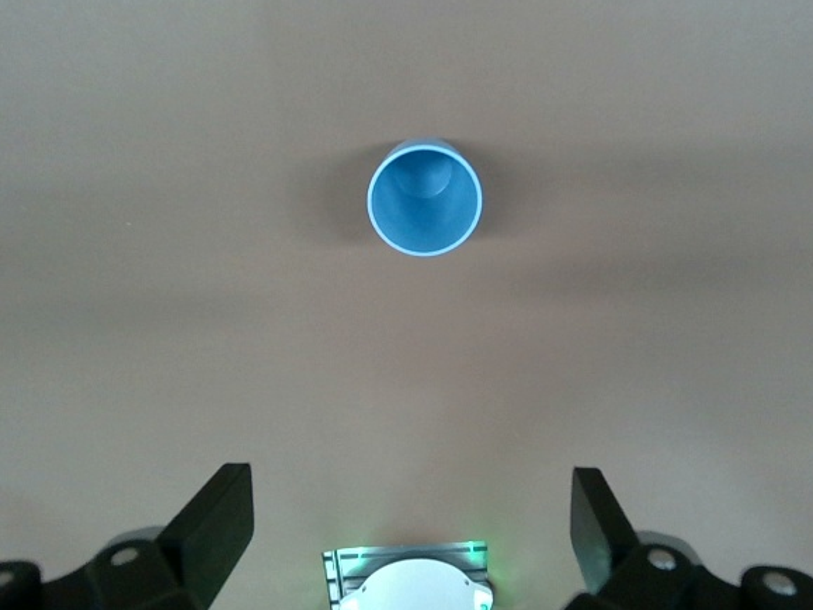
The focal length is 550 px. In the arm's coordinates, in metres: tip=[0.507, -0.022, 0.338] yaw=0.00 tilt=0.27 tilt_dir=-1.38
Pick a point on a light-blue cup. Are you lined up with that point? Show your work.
Light-blue cup: pixel (426, 197)
Where the gripper would land: (415, 218)
Offset right in the picture ≈ 0.010 m
Offset up in the picture ≈ 0.007 m
Picture right, in the arm's axes = (cos(yaw), sin(yaw)) = (cos(0.00), sin(0.00)) = (1.000, 0.000)
Picture up, in the arm's axes = (-sin(yaw), cos(yaw)) = (0.000, 1.000)
Move = offset right · picture right + offset up · picture up = 0.010 · (1.000, 0.000) + 0.007 · (0.000, 1.000) = (0.010, 0.007) m
Goal = tip + move = (0.507, -0.022) + (0.010, 0.007) = (0.517, -0.015) m
Distance to move = √(0.010² + 0.007²) = 0.012 m
Lined up (within 0.02 m)? 0.012 < 0.02, so yes
